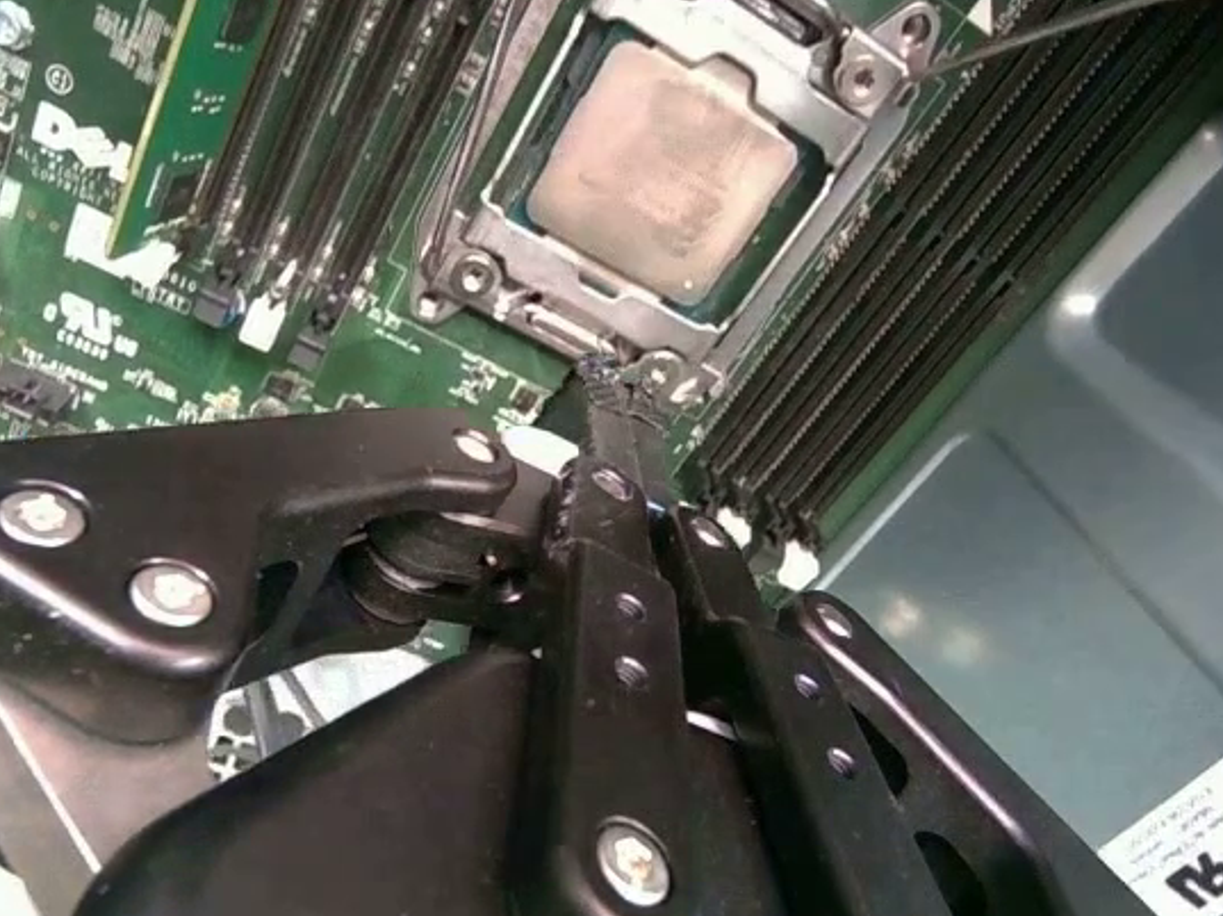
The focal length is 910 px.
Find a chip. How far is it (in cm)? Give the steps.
Position in the image: (666, 172)
Endpoints: (611, 268), (728, 64)
Apparent span = sqrt((728 - 611)**2 + (268 - 64)**2) = 235 px
Actual span ~ 4.3 cm
Distance = focal length * actual span / apparent span = 910 * 4.3 / 235 = 16.7 cm
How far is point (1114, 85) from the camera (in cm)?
17.5
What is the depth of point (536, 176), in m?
0.178
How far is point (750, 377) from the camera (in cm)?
20.8
